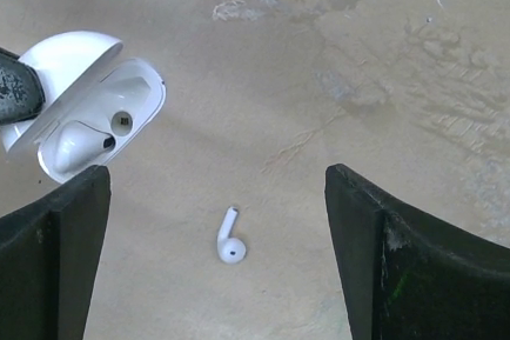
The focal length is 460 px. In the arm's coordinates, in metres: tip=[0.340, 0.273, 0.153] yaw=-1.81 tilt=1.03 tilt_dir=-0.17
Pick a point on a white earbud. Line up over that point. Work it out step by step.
White earbud: at (232, 251)
Where the gripper would land: (243, 179)
Offset right in the image ~ -0.006 m
Offset up in the image ~ -0.042 m
Image right, in the arm's axes = (cos(yaw), sin(yaw)) = (cos(-1.81), sin(-1.81)) = (-0.237, -0.972)
Image up, in the arm's axes = (-sin(yaw), cos(yaw)) = (0.972, -0.237)
Move = offset right * image right + offset up * image up = -0.006 * (-0.237, -0.972) + (-0.042) * (0.972, -0.237) = (-0.039, 0.016) m
Goal = tip + move = (0.340, 0.273) + (-0.039, 0.016) = (0.301, 0.289) m
Distance to move = sqrt((-0.039)**2 + 0.016**2) = 0.042 m
Lined up before moving (within 0.02 m)? 0.042 >= 0.02, so no
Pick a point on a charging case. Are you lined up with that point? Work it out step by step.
Charging case: at (99, 104)
Where the gripper would land: (243, 179)
Offset right in the image ~ -0.035 m
Offset up in the image ~ 0.022 m
Image right, in the arm's axes = (cos(yaw), sin(yaw)) = (cos(-1.81), sin(-1.81)) = (-0.237, -0.972)
Image up, in the arm's axes = (-sin(yaw), cos(yaw)) = (0.972, -0.237)
Move = offset right * image right + offset up * image up = -0.035 * (-0.237, -0.972) + 0.022 * (0.972, -0.237) = (0.030, 0.029) m
Goal = tip + move = (0.340, 0.273) + (0.030, 0.029) = (0.370, 0.302) m
Distance to move = sqrt(0.030**2 + 0.029**2) = 0.042 m
Lined up (within 0.02 m)? 0.042 >= 0.02, so no
